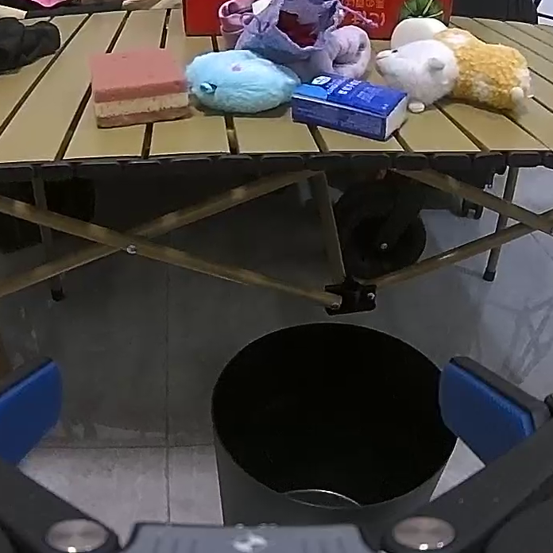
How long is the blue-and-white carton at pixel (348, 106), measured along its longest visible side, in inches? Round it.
It's 3 in long.
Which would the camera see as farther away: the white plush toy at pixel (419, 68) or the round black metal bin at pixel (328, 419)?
It would be the round black metal bin.
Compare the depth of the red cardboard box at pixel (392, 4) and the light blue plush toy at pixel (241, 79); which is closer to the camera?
The light blue plush toy is the nearer one.
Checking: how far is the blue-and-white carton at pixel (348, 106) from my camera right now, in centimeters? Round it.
42 cm.
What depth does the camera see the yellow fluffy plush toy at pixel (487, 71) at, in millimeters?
Approximately 472 mm.
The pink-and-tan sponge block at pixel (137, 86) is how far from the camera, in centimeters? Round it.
43 cm, roughly.
